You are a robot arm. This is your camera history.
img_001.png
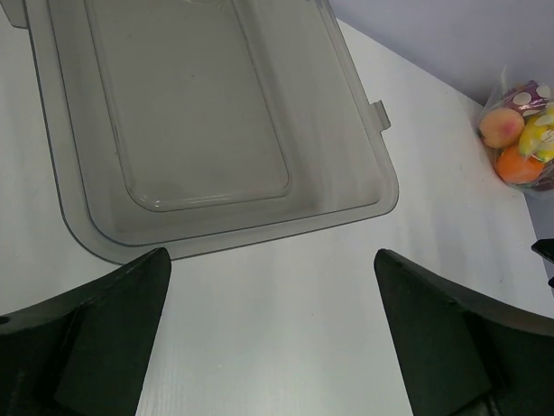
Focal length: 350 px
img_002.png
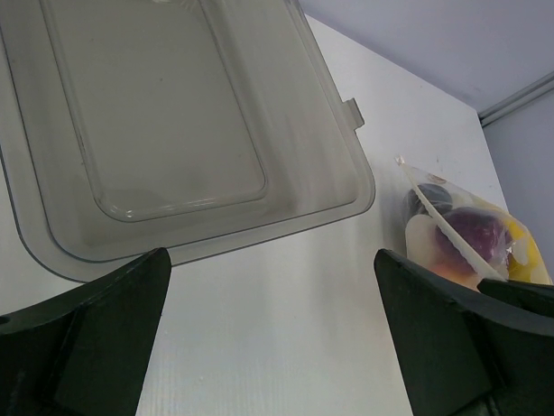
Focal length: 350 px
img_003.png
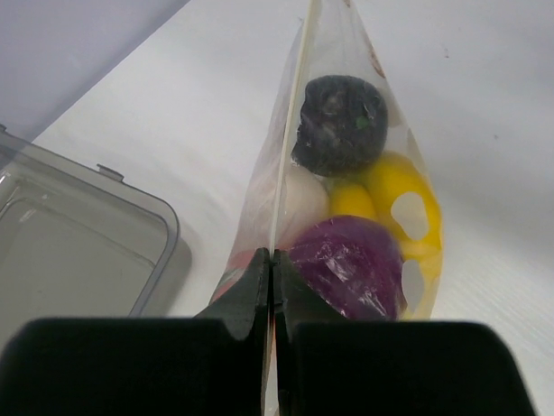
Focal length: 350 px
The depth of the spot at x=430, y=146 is 0.375 m.
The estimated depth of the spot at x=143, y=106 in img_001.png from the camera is 0.346 m.
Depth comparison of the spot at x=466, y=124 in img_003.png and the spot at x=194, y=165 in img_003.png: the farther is the spot at x=194, y=165 in img_003.png.
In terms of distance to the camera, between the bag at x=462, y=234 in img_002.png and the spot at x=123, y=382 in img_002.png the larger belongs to the bag at x=462, y=234 in img_002.png.
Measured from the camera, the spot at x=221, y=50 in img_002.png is 0.445 m away.
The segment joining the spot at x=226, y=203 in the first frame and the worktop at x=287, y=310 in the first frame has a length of 0.124 m.
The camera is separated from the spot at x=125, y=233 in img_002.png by 0.301 m.
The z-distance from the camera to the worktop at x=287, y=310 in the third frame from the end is 0.350 m.
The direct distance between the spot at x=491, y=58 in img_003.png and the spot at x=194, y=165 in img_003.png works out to 0.372 m.
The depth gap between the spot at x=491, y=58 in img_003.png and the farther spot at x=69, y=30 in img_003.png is 0.113 m.
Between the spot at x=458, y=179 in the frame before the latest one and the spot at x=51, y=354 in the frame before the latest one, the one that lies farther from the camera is the spot at x=458, y=179 in the frame before the latest one.
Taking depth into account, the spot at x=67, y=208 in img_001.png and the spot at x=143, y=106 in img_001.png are 0.177 m apart.
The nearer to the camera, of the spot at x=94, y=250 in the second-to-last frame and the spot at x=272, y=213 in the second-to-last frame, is the spot at x=94, y=250 in the second-to-last frame.
